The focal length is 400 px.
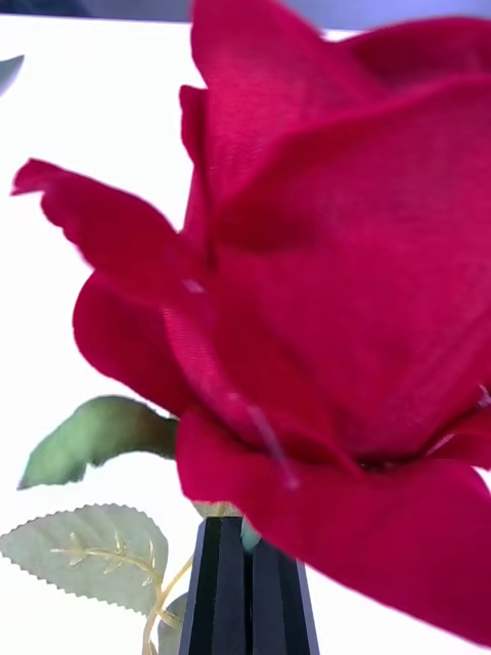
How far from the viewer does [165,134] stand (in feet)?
1.209

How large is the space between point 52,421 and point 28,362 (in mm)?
68

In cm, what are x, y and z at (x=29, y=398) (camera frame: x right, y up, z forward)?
(-22.3, -7.4, 42.2)

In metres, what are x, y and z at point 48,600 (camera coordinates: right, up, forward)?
(-0.196, -0.278, 0.406)

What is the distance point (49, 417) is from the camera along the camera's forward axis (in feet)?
1.348

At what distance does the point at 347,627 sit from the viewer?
0.302m

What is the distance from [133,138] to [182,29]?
0.107 m

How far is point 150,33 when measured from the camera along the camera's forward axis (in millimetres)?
377

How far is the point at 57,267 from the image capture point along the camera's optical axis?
1.350 feet

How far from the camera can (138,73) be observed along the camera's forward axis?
381 millimetres

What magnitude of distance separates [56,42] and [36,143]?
108mm

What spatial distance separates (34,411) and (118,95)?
331 millimetres

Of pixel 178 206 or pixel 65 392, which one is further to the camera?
pixel 65 392

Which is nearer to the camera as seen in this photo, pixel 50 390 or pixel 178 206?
pixel 178 206

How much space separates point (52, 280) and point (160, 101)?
8.08 inches

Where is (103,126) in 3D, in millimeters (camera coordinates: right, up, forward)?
(-135, 201, 395)

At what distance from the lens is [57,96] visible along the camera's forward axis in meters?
0.418

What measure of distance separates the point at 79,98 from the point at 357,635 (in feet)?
1.777

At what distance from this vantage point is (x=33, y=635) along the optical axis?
41.4cm

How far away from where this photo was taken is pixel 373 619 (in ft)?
0.969
